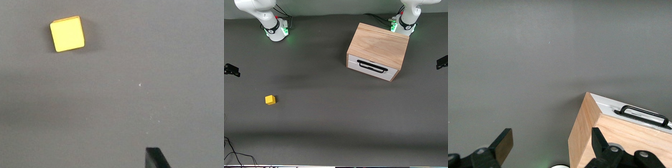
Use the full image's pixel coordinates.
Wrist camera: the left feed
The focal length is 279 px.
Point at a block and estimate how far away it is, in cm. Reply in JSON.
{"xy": [67, 34], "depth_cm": 47.4}
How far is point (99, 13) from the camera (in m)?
0.518
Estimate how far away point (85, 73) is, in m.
0.545
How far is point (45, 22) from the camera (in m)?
0.524
